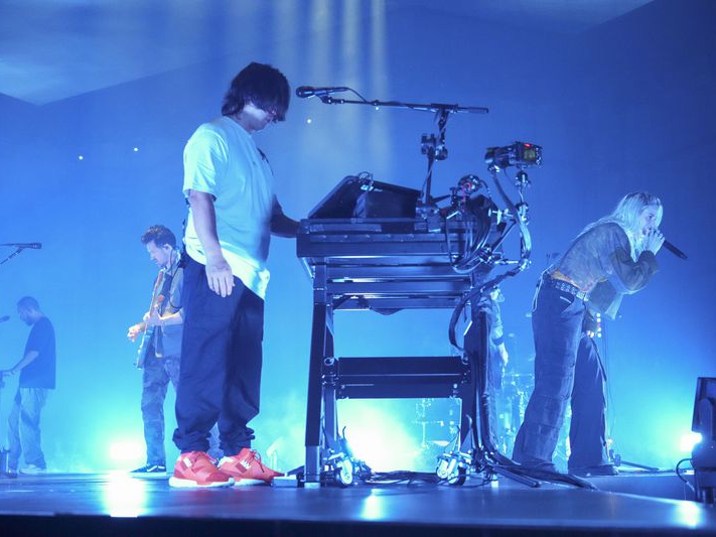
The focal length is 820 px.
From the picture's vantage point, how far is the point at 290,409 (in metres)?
8.31

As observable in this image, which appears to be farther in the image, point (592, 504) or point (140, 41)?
point (140, 41)

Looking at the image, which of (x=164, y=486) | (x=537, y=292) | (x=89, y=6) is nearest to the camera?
(x=164, y=486)

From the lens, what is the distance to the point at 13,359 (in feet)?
28.7

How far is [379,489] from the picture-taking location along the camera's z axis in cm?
214

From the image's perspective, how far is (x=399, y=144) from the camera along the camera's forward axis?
8492 mm

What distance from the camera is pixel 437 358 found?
2842 millimetres

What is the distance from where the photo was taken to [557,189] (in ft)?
27.1

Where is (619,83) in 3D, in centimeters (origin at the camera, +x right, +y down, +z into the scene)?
(258, -182, 809)

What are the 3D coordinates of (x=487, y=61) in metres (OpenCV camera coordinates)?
(1.34, -2.13, 8.48)

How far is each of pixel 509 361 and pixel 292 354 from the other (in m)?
2.25

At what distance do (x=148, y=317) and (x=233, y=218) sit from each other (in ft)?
9.95

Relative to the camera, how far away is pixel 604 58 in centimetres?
816

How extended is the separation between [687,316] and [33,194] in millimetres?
6792

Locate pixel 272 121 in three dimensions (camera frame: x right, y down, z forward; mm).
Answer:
(-311, -533, 2987)

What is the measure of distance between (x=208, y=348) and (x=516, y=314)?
19.2ft

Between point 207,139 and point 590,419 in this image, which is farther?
point 590,419

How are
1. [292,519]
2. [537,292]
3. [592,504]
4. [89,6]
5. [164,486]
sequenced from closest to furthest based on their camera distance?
[292,519]
[592,504]
[164,486]
[537,292]
[89,6]

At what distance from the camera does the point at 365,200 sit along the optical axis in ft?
8.84

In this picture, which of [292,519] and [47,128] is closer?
[292,519]

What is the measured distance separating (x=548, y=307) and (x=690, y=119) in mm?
4719

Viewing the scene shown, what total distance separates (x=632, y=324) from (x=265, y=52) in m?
4.64

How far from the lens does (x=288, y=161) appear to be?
28.7ft
